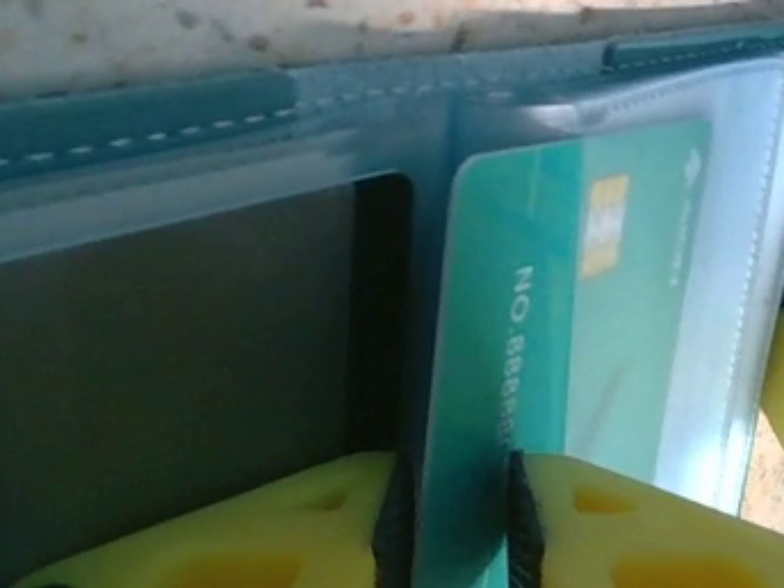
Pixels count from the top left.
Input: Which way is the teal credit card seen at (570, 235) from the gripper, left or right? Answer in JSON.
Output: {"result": "right"}
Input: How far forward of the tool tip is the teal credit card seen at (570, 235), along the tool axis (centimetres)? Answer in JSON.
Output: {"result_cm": 1.4}
